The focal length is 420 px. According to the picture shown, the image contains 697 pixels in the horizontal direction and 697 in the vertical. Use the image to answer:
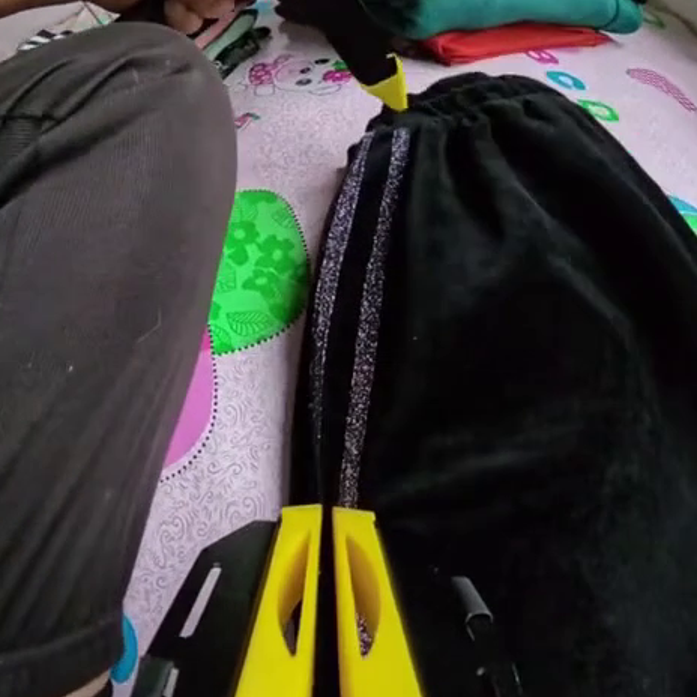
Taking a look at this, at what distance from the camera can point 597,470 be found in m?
0.197

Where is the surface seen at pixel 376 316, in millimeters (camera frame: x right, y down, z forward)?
(15, -18, 234)

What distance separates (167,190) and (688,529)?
318mm

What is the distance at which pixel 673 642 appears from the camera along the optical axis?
150mm

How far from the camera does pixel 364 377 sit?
0.725 feet

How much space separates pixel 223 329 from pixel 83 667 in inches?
8.46

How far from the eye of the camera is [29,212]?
0.138m

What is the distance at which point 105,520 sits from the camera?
0.526ft

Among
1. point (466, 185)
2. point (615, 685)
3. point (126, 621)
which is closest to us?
point (615, 685)

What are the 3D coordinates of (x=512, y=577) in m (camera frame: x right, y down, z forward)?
(0.081, 0.104, 0.173)

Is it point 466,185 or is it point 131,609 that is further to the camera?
point 466,185

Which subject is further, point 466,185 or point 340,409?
point 466,185

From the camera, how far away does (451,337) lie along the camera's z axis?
8.94 inches

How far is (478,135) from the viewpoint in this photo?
28.1cm

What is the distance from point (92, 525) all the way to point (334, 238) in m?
0.208

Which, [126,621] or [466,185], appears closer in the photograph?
[126,621]

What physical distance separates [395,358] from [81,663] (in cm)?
21.8

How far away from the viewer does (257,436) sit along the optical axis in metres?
0.239

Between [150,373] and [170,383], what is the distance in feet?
0.072

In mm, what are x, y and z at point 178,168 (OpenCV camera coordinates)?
(-77, -89, 191)

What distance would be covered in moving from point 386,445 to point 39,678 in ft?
0.651

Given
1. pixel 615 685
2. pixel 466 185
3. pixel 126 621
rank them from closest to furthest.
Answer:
pixel 615 685
pixel 126 621
pixel 466 185

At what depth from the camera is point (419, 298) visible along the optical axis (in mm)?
236
